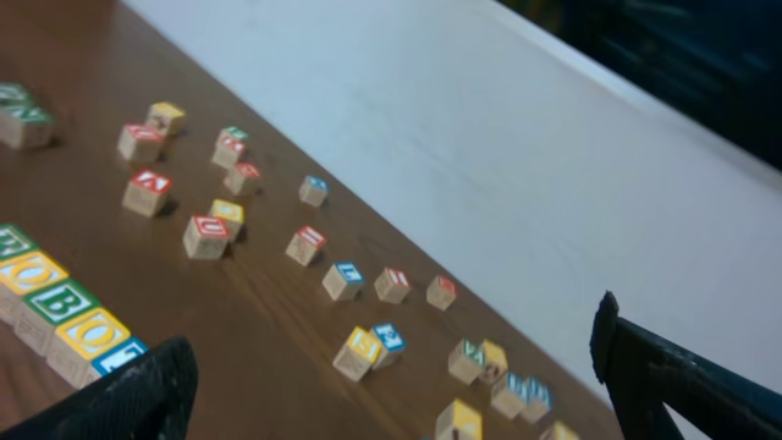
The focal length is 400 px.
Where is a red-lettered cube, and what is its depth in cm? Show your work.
Location: (139, 147)
Edge pixels: (136, 162), (144, 126)
Apparent size = √((144 − 136)² + (162 − 126)²) = 37 px
Actual size ≈ 4.2 cm
Distance = focal length × actual size / apparent size = 400 × 4.2 / 37 = 45.4 cm
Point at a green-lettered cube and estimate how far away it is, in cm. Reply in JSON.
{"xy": [61, 301], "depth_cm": 24.5}
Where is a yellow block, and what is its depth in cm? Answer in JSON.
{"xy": [31, 270], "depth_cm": 25.0}
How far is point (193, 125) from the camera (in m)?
0.580
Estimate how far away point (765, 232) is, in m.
0.478
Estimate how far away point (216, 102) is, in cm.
69.1
